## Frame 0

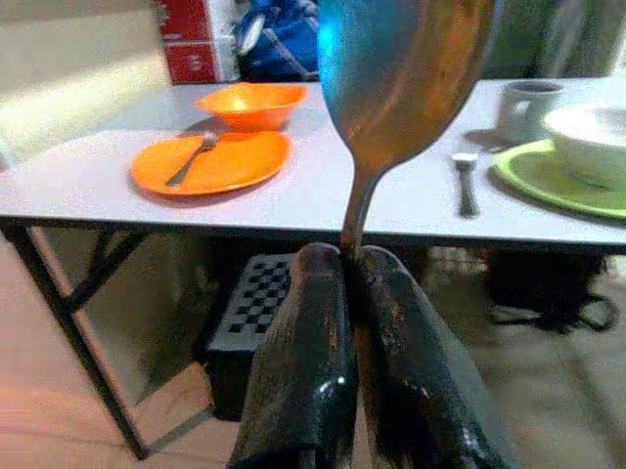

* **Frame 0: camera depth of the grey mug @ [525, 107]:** 544 mm
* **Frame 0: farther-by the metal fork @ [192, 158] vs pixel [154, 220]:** 137 mm
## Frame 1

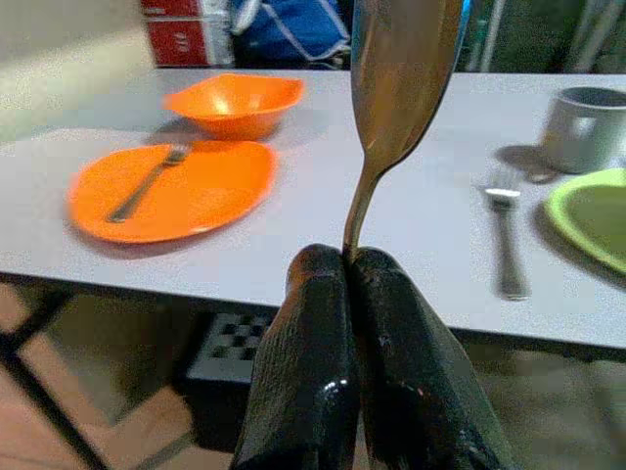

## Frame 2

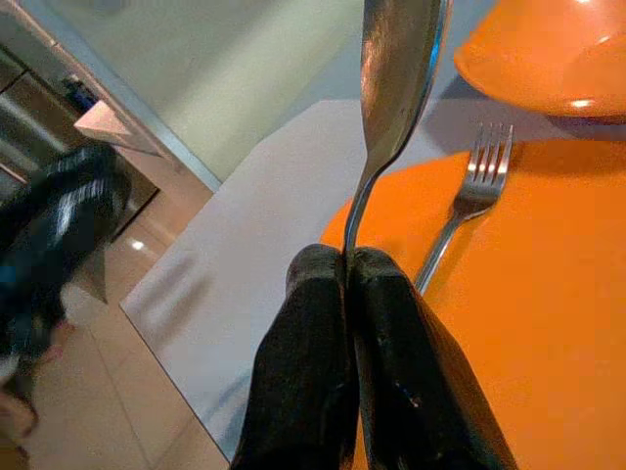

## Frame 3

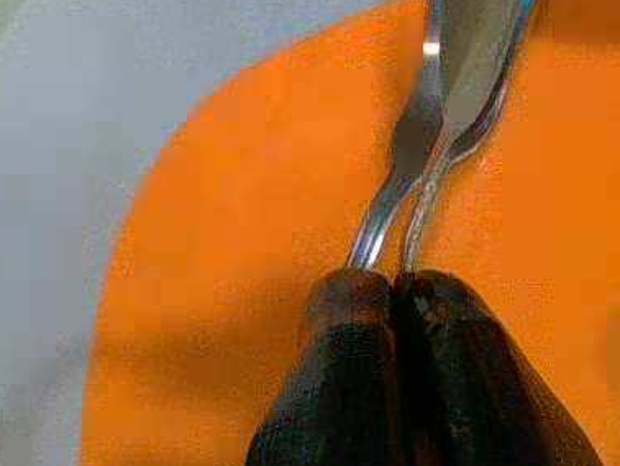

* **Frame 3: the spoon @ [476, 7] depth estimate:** 126 mm
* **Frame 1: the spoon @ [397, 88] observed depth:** 89 mm
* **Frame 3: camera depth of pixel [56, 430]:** 209 mm
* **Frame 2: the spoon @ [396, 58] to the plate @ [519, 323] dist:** 149 mm
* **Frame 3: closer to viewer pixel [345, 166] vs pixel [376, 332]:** Pixel [376, 332]
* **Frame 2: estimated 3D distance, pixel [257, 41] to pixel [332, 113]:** 157 mm
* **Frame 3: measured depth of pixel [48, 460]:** 206 mm
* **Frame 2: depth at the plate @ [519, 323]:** 185 mm
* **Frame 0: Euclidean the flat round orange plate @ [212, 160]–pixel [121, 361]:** 682 mm
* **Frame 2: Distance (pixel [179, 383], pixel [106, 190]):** 192 mm
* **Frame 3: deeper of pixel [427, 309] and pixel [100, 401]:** Pixel [100, 401]
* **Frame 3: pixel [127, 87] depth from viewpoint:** 270 mm
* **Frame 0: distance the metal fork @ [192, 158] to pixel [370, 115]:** 535 mm
